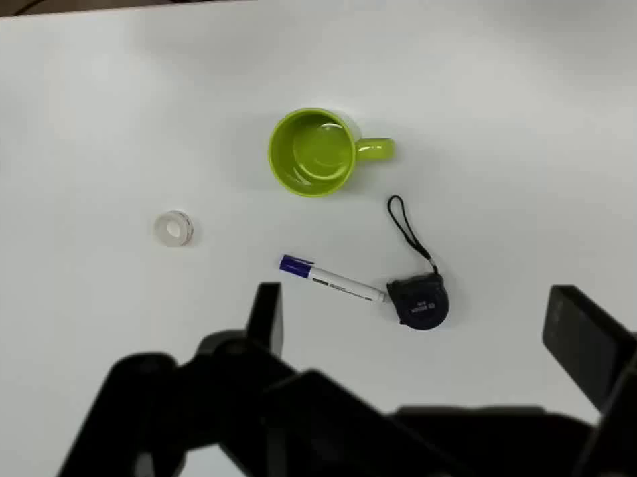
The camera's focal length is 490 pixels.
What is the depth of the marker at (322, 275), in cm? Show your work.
Actual size ≈ 13.4 cm
Opposite edges: (281, 260), (385, 298)
Apparent size = √((385 - 281)² + (298 - 260)²) = 111 px
Distance from the camera = focal length · actual size / apparent size = 490 · 13.4 / 111 = 59.2 cm
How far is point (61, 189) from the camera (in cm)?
62.5
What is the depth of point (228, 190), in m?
0.591
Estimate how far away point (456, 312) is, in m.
0.592
